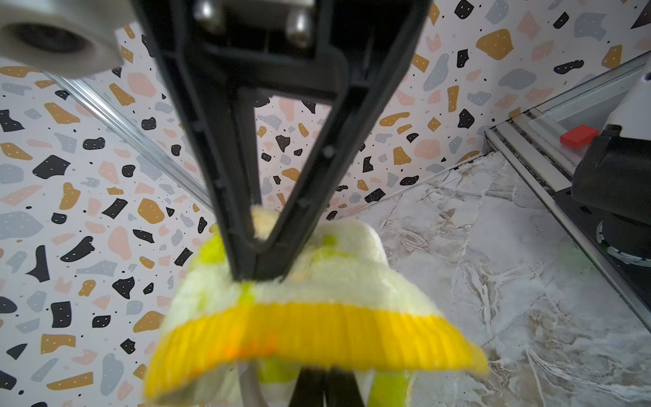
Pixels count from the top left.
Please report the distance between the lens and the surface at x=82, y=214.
48.1cm.
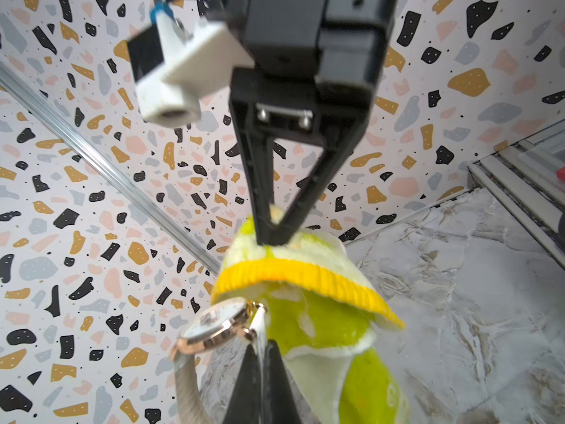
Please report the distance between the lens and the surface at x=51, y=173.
53.9cm.
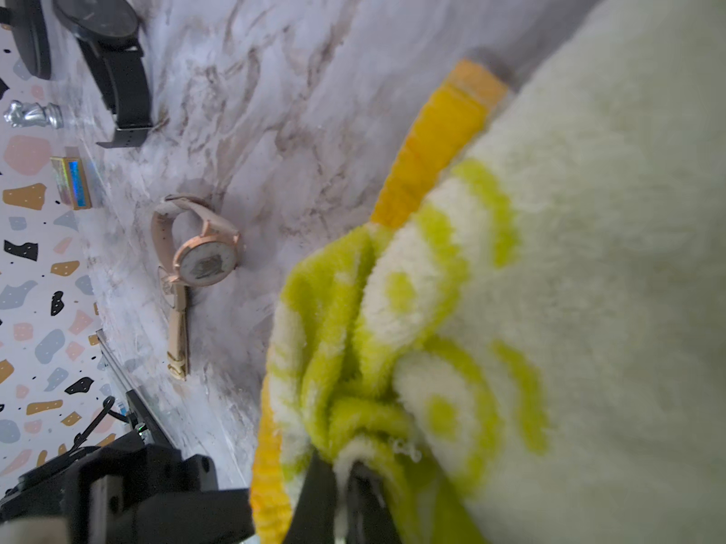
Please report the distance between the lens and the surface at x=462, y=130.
7.2cm.
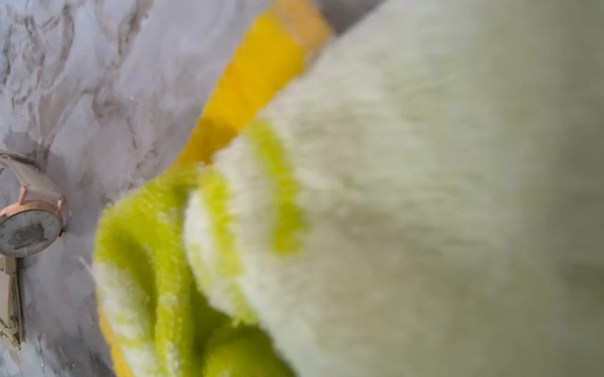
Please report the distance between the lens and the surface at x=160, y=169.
11.1cm.
